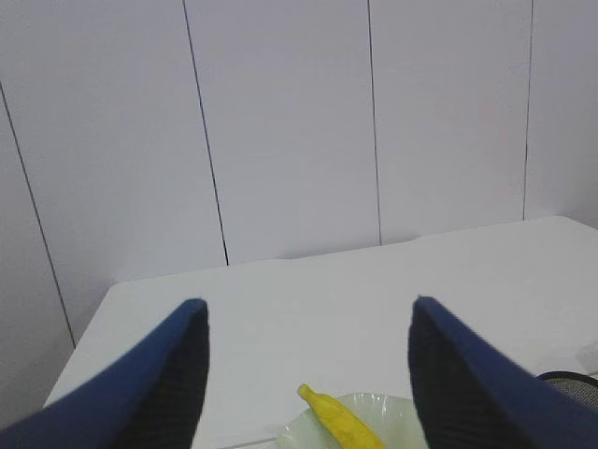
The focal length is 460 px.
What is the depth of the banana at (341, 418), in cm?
53.7
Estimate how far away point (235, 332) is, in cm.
84.2
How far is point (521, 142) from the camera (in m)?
1.15
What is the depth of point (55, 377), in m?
1.17
